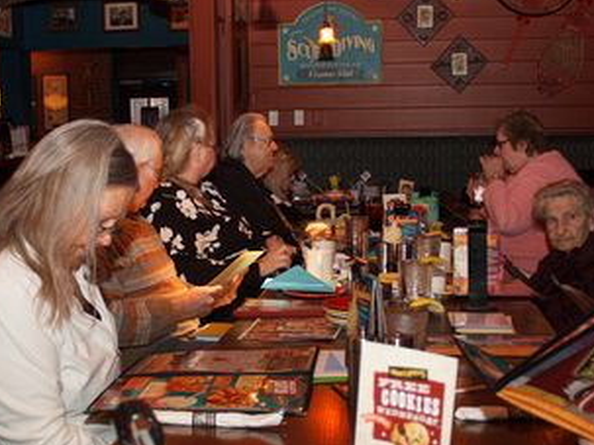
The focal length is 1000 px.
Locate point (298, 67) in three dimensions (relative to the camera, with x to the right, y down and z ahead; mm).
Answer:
(15, -1476, 9647)

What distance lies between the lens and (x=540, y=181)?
5171 millimetres

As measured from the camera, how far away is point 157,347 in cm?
261

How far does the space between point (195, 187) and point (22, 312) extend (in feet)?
7.67

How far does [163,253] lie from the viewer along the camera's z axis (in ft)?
11.6

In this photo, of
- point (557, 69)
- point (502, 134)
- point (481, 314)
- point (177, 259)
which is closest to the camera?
point (481, 314)

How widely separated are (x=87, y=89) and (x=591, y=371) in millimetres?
13032

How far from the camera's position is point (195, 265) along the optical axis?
407cm

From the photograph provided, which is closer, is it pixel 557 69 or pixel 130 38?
pixel 557 69

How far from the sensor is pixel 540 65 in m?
9.46

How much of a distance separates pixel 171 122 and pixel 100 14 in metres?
8.50

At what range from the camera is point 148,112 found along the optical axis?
13.9 meters

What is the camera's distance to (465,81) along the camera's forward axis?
9510 millimetres

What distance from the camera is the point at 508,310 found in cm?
326

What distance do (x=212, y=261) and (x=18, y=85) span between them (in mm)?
9705

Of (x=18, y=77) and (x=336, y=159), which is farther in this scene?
(x=18, y=77)

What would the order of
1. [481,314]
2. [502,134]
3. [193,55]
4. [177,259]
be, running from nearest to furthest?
[481,314], [177,259], [502,134], [193,55]

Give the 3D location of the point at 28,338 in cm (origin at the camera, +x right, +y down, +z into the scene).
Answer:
(-57, 25, 209)

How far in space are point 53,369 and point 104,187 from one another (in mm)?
433

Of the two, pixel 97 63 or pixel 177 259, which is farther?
pixel 97 63

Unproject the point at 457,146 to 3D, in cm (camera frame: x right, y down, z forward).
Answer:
(152, -72, 961)

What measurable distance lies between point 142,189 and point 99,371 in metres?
1.24

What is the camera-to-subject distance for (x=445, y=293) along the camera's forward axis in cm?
359
